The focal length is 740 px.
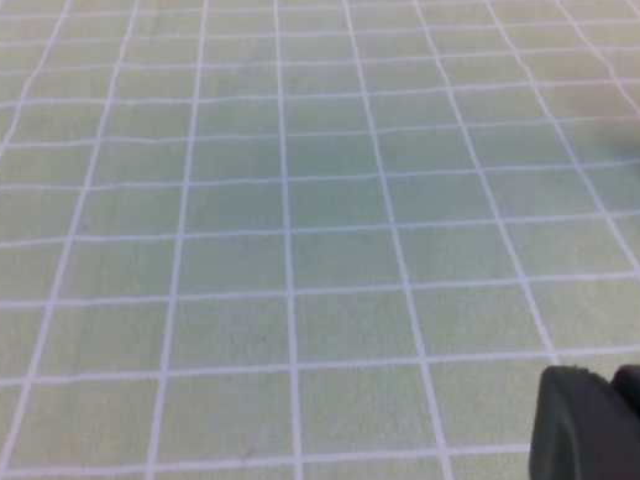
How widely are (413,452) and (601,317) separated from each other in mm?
99

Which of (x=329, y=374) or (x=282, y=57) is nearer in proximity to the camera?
(x=329, y=374)

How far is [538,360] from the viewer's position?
0.920ft

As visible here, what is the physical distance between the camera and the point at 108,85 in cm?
44.2

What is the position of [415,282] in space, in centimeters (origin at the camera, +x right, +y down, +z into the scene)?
(4.0, 1.8, 31.3)

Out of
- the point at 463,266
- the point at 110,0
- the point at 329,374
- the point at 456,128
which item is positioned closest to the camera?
the point at 329,374

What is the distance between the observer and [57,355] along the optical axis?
288 mm

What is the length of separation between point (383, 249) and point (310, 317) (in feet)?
0.17

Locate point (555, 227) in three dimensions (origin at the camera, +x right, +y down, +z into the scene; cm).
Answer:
(10.5, -0.6, 33.7)

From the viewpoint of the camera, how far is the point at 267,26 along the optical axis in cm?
49.4

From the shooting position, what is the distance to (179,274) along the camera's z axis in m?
0.32

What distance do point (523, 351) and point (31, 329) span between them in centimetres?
19.3

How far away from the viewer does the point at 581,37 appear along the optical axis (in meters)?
0.47

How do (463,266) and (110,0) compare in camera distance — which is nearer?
(463,266)

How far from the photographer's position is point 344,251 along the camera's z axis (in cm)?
32.8

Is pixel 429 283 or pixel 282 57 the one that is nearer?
pixel 429 283

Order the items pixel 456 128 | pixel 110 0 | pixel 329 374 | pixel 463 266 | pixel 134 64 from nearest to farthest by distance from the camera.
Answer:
1. pixel 329 374
2. pixel 463 266
3. pixel 456 128
4. pixel 134 64
5. pixel 110 0

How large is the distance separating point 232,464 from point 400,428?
59 mm

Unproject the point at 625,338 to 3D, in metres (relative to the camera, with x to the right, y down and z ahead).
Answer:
(0.117, 0.038, 0.288)

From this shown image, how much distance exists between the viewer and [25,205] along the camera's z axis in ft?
1.18

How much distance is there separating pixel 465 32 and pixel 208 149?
0.634 ft

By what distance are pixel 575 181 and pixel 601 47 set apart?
14.0cm

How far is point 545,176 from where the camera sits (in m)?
0.36
